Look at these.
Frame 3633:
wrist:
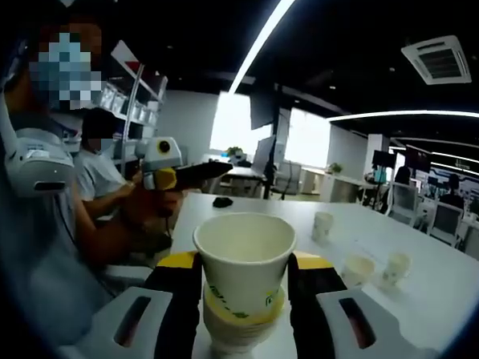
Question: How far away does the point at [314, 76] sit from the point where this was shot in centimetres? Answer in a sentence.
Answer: The point at [314, 76] sits about 295 cm away.

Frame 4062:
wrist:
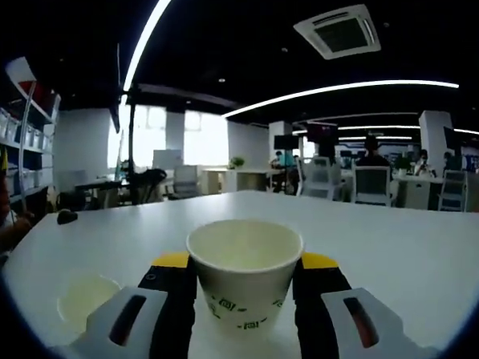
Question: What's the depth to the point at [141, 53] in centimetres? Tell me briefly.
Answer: Depth: 162 cm.

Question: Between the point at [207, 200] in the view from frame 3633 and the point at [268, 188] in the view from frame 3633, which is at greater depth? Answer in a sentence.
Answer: The point at [268, 188] in the view from frame 3633, it's more distant.

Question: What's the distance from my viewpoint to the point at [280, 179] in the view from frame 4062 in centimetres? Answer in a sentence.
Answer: The point at [280, 179] in the view from frame 4062 sits about 432 cm away.

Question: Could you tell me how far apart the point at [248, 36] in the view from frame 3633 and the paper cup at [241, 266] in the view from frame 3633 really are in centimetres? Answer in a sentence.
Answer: I get 307 cm.

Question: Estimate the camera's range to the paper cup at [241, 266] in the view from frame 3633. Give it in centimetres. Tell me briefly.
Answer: Maybe 7 cm.

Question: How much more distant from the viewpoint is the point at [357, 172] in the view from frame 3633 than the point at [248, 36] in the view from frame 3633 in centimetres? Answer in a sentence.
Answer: The point at [357, 172] in the view from frame 3633 is farther by 372 cm.

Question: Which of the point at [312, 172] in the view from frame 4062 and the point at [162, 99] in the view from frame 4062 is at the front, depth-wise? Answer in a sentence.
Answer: The point at [312, 172] in the view from frame 4062 is closest.

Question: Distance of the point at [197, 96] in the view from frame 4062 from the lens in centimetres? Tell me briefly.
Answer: Estimated at 414 cm.

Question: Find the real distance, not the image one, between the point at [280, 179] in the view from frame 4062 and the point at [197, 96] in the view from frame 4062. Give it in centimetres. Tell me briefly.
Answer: About 315 cm apart.

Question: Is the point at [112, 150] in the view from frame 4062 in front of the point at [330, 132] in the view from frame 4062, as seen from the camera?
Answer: no

